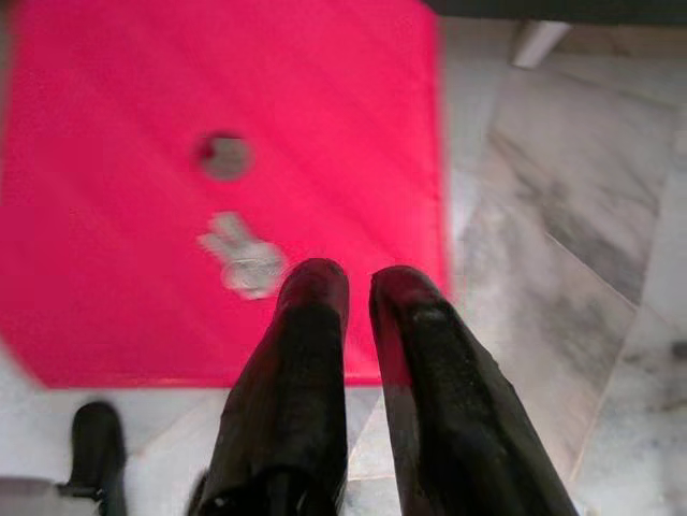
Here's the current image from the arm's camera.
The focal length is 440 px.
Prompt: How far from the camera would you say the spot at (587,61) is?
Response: 819mm

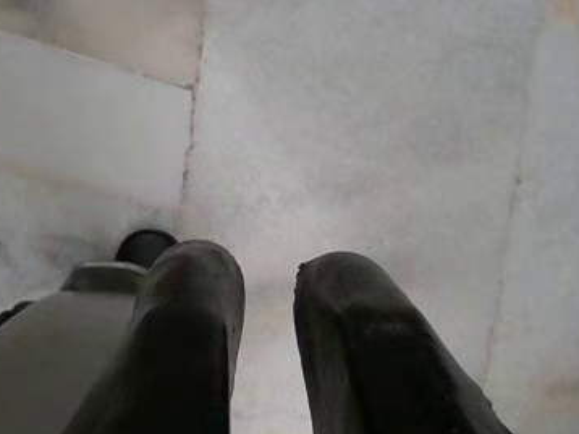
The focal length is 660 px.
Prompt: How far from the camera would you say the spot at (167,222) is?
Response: 613mm

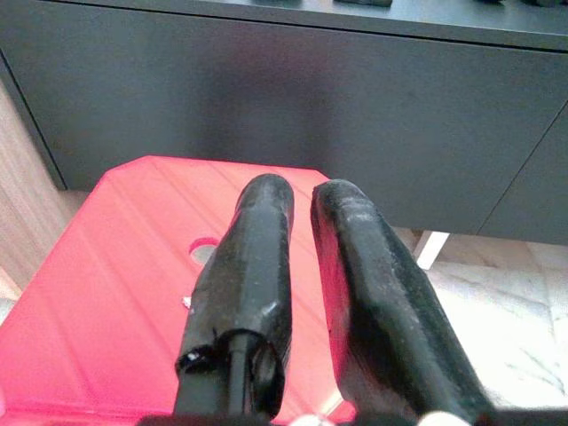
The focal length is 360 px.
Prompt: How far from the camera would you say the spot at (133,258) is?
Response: 285mm

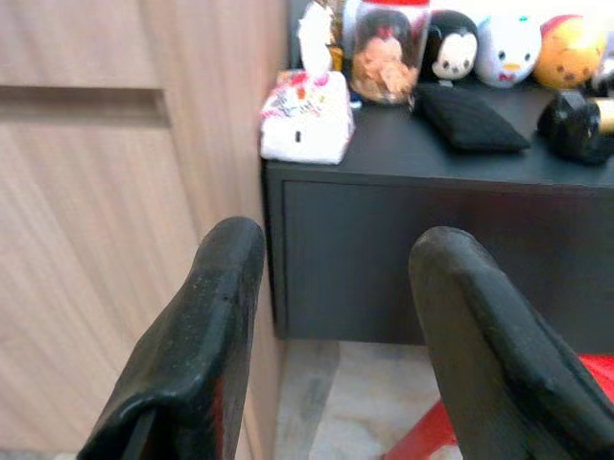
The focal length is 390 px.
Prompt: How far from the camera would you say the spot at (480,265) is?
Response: 78mm

